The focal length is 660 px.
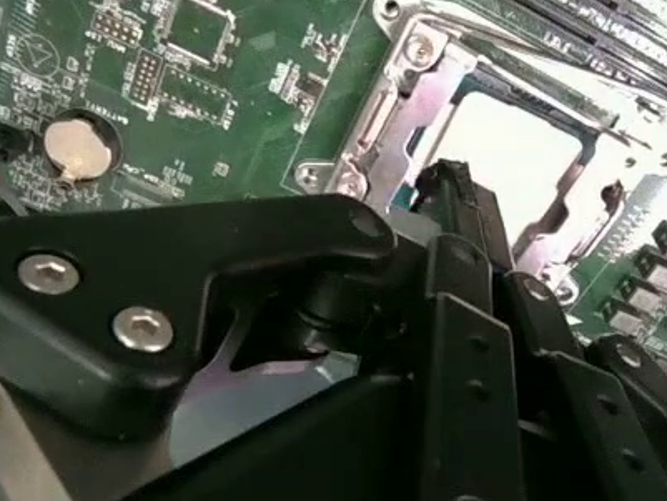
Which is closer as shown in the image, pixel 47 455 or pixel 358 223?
pixel 47 455

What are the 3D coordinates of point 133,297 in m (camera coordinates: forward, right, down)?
(0.080, -0.023, 0.005)

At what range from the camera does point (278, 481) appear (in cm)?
7.0

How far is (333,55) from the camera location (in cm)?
18.9

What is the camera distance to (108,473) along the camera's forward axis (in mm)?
73

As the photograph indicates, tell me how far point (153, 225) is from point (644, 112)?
150 millimetres

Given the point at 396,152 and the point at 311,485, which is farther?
the point at 396,152

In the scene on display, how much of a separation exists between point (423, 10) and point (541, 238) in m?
0.075

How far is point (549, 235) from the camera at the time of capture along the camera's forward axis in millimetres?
195

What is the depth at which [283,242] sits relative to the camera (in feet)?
0.334

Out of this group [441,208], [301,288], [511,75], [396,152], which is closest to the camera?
[301,288]

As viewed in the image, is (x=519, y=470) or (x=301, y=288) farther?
(x=301, y=288)

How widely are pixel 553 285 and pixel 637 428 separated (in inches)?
5.08

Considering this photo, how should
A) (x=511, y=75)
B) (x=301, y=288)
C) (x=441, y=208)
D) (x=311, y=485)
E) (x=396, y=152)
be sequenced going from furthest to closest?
(x=396, y=152)
(x=511, y=75)
(x=441, y=208)
(x=301, y=288)
(x=311, y=485)

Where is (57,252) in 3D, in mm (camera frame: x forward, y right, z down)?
(81, -32, 0)

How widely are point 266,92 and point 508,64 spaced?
0.070 metres

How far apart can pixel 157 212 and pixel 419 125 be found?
0.110 m

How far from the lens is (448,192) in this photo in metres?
0.155

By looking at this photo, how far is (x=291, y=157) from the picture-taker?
0.207 metres

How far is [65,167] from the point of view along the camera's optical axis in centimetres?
21.3

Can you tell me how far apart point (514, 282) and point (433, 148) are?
0.076 metres

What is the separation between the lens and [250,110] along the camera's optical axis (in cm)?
20.1

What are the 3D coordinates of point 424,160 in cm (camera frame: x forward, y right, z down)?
(19.4, 2.7, -2.7)
